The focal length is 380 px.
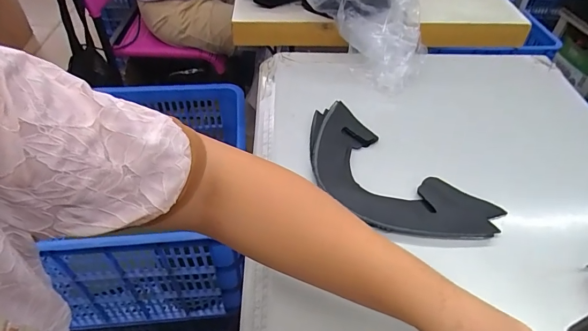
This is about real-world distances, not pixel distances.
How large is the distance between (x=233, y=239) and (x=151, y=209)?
0.254 feet

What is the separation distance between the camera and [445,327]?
26.5 centimetres

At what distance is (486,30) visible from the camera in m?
0.712

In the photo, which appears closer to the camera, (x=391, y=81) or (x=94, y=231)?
(x=94, y=231)

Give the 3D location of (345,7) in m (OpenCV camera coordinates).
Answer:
(0.080, -0.247, 0.599)

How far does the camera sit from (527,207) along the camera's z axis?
51.5 centimetres

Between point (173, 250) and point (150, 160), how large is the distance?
15.88 inches

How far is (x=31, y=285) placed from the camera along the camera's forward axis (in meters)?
0.242

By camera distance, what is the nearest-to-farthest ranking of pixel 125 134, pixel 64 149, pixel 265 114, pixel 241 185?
pixel 64 149 → pixel 125 134 → pixel 241 185 → pixel 265 114

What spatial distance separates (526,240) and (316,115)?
1.077ft

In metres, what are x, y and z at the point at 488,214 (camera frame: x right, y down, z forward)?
(0.223, 0.056, 0.439)

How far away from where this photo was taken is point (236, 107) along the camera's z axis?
0.856 meters

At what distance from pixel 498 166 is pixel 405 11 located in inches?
10.87

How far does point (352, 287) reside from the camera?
29.3 centimetres

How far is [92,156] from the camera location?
0.234 m

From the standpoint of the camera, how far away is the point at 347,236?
0.292 metres

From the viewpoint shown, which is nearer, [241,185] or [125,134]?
[125,134]

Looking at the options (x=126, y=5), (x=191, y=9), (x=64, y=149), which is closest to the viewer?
(x=64, y=149)

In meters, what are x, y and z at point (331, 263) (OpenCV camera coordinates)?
(0.028, 0.075, 0.292)

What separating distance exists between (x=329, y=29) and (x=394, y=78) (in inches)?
6.62

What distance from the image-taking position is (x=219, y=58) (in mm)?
1144

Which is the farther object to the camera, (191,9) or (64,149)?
(191,9)

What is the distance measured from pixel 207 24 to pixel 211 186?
90.7 centimetres
